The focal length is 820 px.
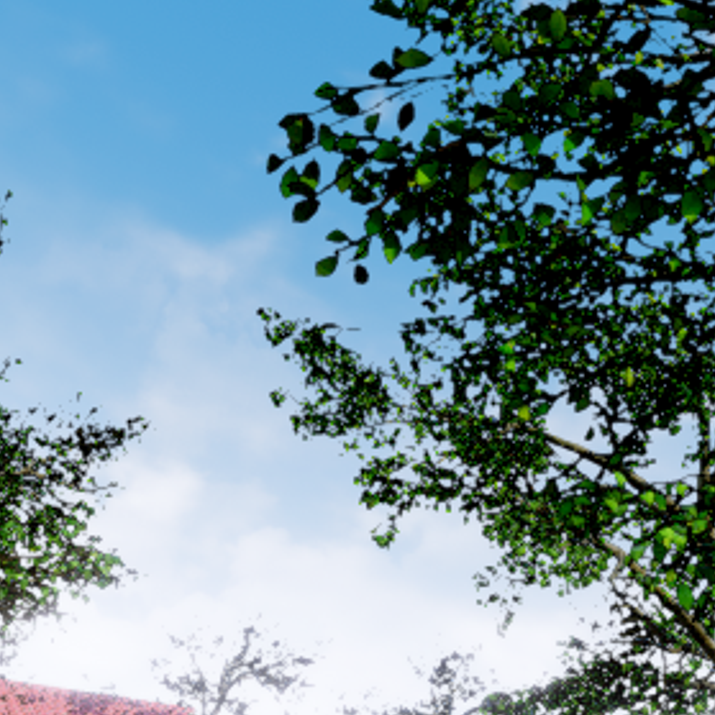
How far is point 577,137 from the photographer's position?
3.24 m

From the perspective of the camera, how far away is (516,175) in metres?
2.99

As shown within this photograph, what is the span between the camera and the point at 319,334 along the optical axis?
39875mm

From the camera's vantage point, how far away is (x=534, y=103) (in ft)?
9.59

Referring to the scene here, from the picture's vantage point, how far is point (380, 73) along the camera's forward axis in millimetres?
3042

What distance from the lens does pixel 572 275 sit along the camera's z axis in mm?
9020

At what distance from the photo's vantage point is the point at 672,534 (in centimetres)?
769

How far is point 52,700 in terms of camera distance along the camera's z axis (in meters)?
45.8

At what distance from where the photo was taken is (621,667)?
34048mm

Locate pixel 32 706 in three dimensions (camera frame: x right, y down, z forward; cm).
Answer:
(-1809, 1922, 4492)
